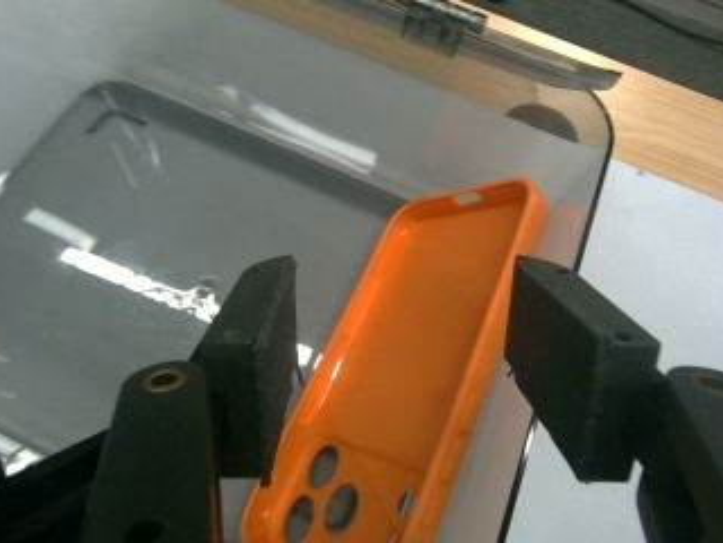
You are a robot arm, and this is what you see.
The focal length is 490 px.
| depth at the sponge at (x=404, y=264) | Not in view. |
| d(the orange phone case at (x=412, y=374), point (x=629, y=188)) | 164 millimetres. |
